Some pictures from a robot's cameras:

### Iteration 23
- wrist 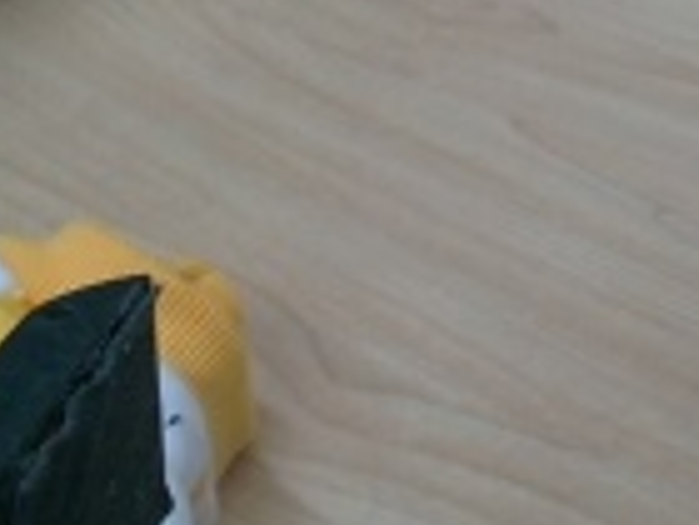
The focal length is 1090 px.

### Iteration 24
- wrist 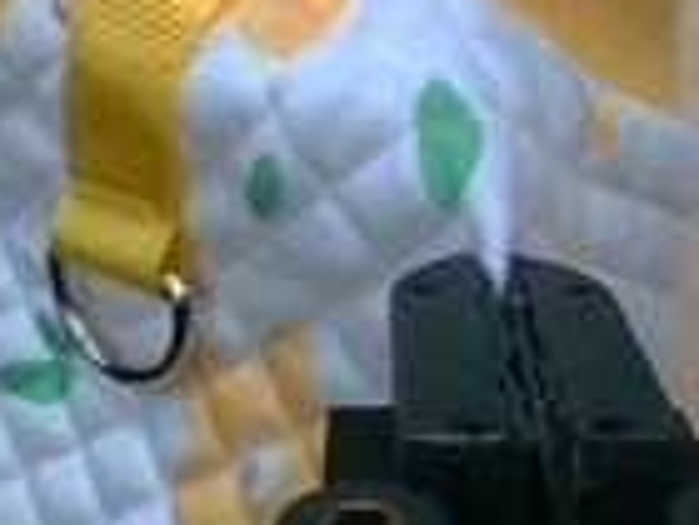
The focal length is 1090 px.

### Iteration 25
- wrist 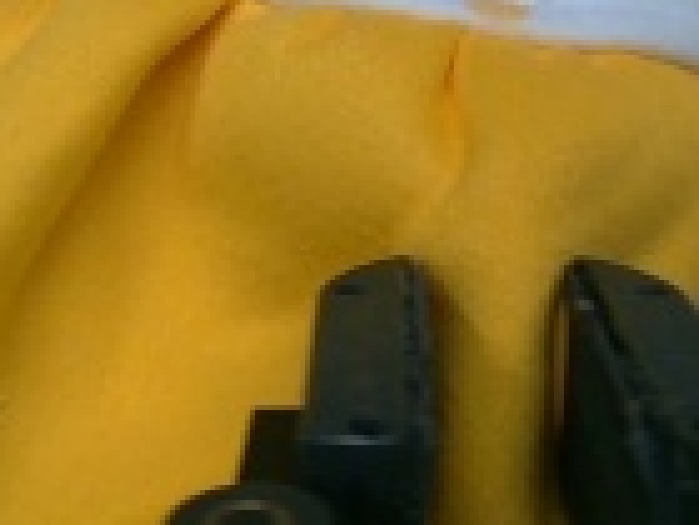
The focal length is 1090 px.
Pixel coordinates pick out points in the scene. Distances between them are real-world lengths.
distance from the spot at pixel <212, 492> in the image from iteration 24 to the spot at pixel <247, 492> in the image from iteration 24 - 0.7cm
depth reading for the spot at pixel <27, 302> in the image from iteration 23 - 21.4cm
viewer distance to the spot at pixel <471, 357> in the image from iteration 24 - 8.8cm
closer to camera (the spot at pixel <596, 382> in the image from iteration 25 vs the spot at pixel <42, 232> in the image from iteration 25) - The spot at pixel <596, 382> in the image from iteration 25
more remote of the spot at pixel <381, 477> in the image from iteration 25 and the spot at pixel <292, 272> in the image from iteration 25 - The spot at pixel <292, 272> in the image from iteration 25
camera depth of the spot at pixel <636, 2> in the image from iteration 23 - 36.8cm
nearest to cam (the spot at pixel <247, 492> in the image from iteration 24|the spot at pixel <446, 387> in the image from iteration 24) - The spot at pixel <446, 387> in the image from iteration 24
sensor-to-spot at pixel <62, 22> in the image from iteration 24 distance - 14.4cm
